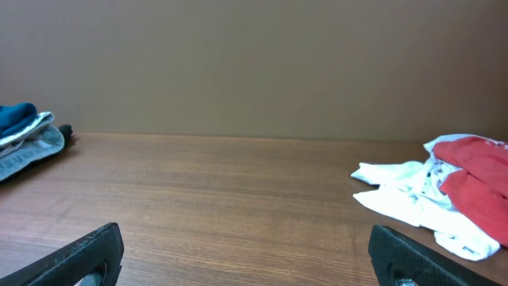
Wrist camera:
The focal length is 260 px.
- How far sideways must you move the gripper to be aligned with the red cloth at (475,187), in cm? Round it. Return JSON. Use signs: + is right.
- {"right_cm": 33}
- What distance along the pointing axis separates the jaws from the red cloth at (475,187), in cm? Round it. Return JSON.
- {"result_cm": 25}
